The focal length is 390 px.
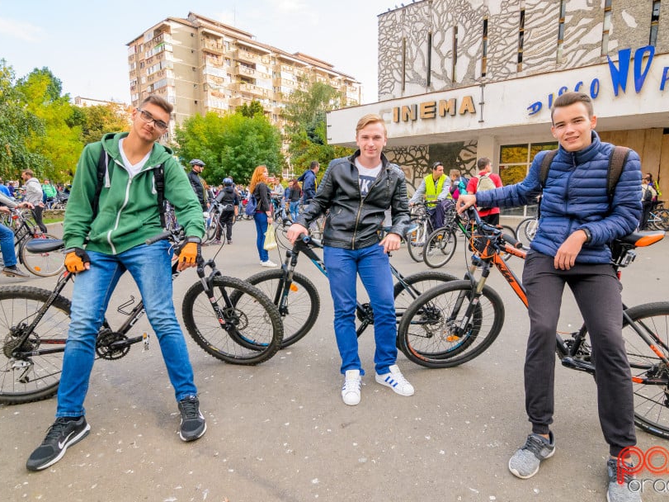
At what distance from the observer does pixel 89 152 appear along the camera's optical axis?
254 centimetres

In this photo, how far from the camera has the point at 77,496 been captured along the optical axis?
2.00m

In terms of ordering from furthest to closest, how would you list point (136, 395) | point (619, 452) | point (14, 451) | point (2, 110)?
point (2, 110), point (136, 395), point (14, 451), point (619, 452)

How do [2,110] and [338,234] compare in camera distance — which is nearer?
[338,234]

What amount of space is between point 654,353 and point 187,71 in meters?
68.3

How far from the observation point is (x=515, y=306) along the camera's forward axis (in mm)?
4884

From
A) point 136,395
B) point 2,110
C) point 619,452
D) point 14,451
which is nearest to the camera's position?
point 619,452

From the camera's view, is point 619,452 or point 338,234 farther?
point 338,234

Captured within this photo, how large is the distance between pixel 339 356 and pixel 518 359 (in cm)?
160

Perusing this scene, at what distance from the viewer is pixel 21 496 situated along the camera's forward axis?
202 cm

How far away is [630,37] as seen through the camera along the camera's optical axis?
14721 mm

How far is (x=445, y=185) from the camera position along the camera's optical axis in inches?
350

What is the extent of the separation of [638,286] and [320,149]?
31.6 metres

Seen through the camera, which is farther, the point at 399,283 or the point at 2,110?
the point at 2,110

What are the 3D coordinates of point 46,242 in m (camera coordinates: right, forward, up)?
(-1.98, 2.85, 0.06)

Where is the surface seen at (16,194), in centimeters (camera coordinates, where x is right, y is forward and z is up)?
(-1624, 2124, 291)

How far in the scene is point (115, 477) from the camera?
212cm

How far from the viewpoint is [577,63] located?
16.0 metres

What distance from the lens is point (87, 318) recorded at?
2406 mm

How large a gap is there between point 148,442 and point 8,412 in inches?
45.5

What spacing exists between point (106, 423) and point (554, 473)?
2.69 meters

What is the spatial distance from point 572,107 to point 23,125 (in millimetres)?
19243

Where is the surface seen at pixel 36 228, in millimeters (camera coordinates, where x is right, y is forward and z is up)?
(-5673, 7893, 437)
